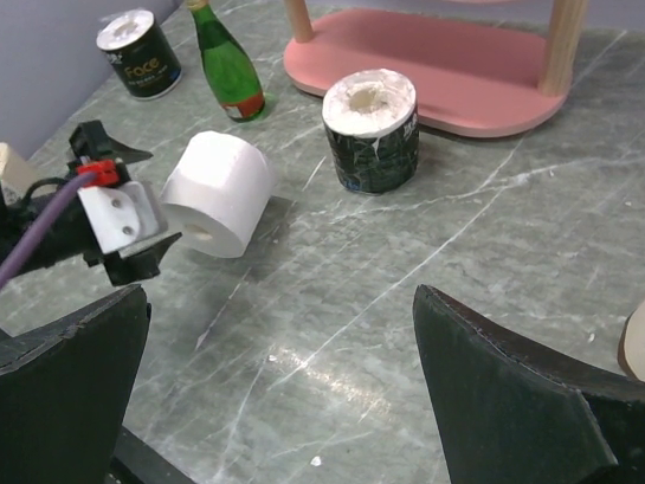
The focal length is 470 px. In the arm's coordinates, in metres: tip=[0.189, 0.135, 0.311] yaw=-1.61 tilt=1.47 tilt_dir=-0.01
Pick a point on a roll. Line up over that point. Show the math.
Roll: at (219, 187)
Spot straight below the gripper: (394, 455)
Error right in the image ≈ -0.145 m
Error up in the image ≈ 0.251 m
Image right, in the arm's axes = (cos(yaw), sin(yaw)) = (cos(-1.61), sin(-1.61)) = (-0.039, -0.999)
Image up, in the arm's axes = (-sin(yaw), cos(yaw)) = (0.999, -0.039)
Move = error right * image right + error up * image up = -0.145 * (-0.039, -0.999) + 0.251 * (0.999, -0.039) = (0.256, 0.135) m
New position = tip + move = (0.189, 0.135) + (0.256, 0.135) = (0.445, 0.270) m
Distance to move = sqrt(0.256^2 + 0.135^2) = 0.289 m
Lined up before moving (within 0.02 m)? 0.289 >= 0.02, so no
